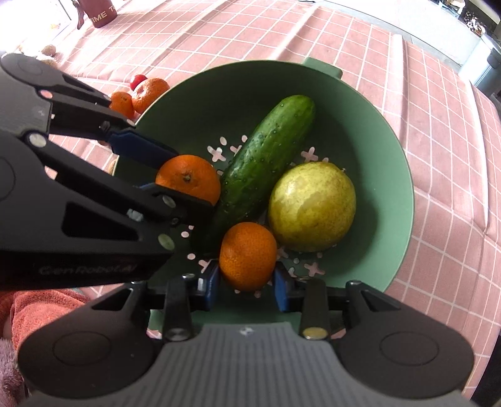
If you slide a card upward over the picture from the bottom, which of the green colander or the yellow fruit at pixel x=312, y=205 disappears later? The green colander
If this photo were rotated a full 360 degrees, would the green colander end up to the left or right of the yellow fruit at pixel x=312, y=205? Left
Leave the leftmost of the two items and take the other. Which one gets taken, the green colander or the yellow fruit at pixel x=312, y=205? The yellow fruit
